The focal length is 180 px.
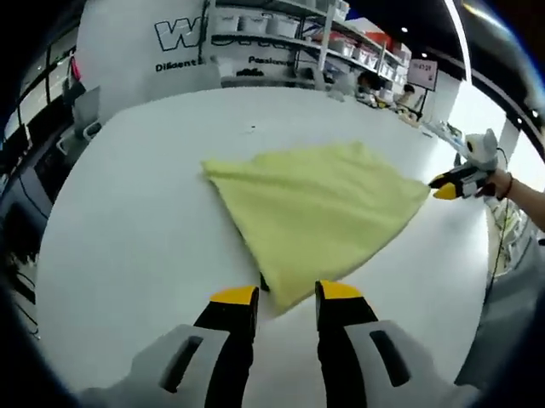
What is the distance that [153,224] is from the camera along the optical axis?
170 millimetres

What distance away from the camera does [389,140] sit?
0.493 m

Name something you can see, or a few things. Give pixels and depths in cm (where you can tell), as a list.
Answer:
- white pillar (145, 42)
- yellow garment (314, 208): 20.4 cm
- white table (136, 239): 15.3 cm

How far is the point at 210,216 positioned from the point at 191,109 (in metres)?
0.461

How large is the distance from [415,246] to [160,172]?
0.388 meters

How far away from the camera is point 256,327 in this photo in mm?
118

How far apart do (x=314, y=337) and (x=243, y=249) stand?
0.343 feet

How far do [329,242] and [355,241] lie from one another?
0.112 ft

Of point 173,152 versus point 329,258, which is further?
point 173,152

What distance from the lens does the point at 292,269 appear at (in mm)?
152

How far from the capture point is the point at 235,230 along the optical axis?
0.599 feet

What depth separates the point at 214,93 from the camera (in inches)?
26.21

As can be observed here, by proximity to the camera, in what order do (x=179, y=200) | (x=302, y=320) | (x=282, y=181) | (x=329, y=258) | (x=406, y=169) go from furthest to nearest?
(x=406, y=169)
(x=282, y=181)
(x=179, y=200)
(x=329, y=258)
(x=302, y=320)

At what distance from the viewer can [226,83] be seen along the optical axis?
1.698 meters

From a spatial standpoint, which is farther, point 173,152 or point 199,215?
point 173,152

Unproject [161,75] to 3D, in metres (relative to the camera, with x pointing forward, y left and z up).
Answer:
(0.633, 0.624, 0.696)

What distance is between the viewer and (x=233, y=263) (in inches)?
6.15

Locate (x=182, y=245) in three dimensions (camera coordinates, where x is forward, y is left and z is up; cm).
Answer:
(16.0, 9.4, -4.1)
